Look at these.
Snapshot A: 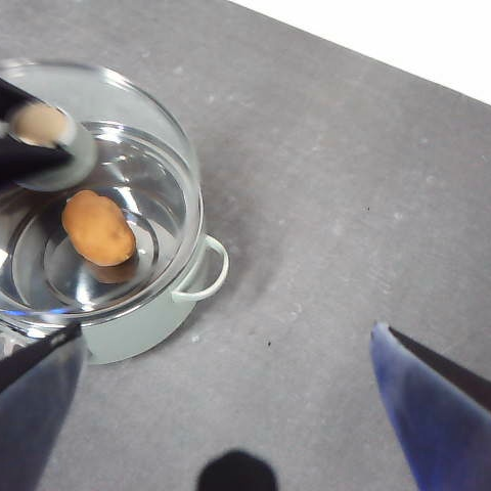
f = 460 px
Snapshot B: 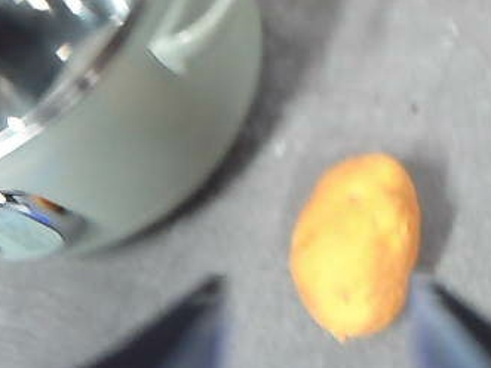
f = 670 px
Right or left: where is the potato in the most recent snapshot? right
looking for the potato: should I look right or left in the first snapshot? left
